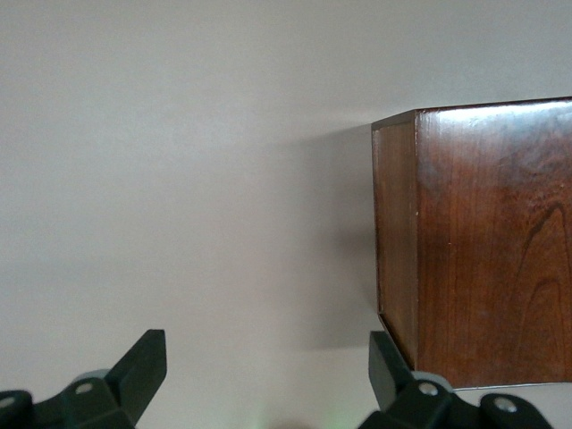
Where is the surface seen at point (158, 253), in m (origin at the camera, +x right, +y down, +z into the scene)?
(-0.235, 0.063, 0.625)

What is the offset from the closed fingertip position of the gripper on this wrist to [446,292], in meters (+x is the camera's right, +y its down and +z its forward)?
(0.196, 0.025, 0.241)

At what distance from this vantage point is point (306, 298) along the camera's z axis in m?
0.64

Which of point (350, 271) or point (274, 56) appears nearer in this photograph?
point (274, 56)

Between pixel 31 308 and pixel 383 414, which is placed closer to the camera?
pixel 383 414

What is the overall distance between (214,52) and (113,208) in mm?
319

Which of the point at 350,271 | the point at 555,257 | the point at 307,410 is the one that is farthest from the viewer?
the point at 307,410

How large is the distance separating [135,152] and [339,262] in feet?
1.32

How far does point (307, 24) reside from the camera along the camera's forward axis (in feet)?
1.80

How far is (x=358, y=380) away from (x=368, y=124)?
1.574 feet

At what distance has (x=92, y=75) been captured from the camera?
56.7cm

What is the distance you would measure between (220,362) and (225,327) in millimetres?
75

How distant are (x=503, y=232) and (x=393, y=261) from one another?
0.15 m

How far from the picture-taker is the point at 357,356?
65.9 centimetres

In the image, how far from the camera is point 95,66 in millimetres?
564

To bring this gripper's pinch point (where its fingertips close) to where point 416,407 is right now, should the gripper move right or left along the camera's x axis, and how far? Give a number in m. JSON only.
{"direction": "right", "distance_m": 0.047}

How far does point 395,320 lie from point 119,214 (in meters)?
0.50

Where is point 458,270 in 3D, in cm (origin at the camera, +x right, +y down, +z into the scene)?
(19.7, 6.0, 40.0)

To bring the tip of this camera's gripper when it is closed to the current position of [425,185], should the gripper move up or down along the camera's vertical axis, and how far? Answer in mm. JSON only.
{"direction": "up", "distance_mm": 99}

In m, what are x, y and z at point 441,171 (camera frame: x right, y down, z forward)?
(0.168, -0.052, 0.380)

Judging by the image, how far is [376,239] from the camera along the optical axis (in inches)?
23.88

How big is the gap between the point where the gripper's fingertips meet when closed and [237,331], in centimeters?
51.8

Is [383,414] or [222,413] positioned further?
[222,413]

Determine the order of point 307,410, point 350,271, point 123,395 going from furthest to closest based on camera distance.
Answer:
1. point 307,410
2. point 350,271
3. point 123,395

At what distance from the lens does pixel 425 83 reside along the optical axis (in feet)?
1.85

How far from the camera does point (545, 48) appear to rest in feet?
1.81

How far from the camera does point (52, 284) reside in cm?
63.8
